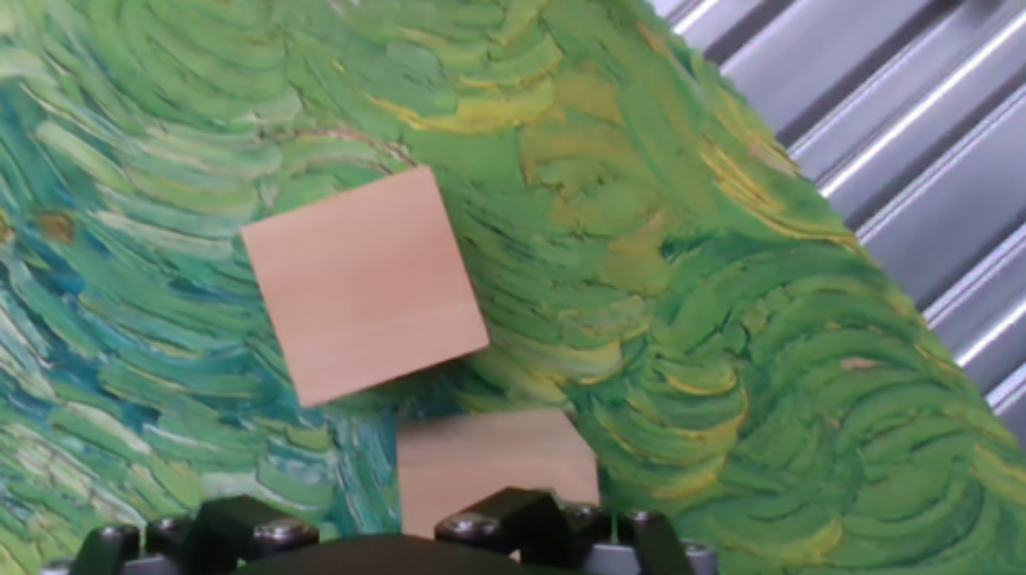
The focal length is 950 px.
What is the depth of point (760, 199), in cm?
34.5
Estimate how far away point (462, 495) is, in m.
0.29
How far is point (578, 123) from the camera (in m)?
0.34
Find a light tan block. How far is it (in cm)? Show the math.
Location: (356, 258)
Opposite edges: (270, 319), (460, 254)
Size in pixels = sqrt((460 - 270)**2 + (319 - 254)**2) = 201 px
Actual size ~ 6.0 cm
Depth = focal length * actual size / size in pixels = 950 * 6.0 / 201 = 28.4 cm
